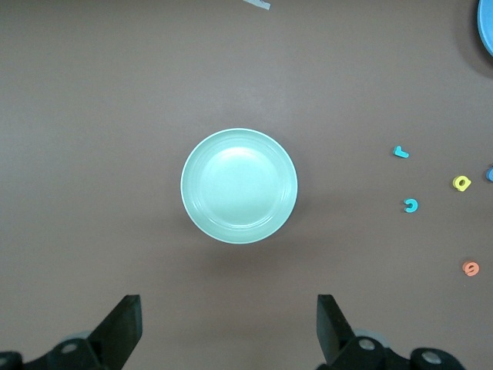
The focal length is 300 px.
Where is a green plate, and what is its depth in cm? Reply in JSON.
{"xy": [239, 175], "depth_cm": 52.0}
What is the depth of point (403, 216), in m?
0.537
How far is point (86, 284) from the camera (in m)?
0.548
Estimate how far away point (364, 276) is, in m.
0.551
